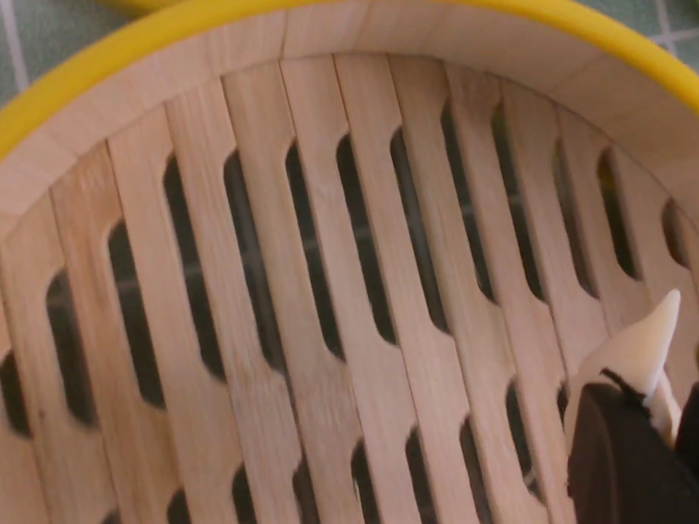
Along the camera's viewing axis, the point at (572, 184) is 18.7 centimetres out.
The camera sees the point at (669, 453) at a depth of 9.1 centimetres.
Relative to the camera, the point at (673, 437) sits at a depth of 10.6 centimetres.
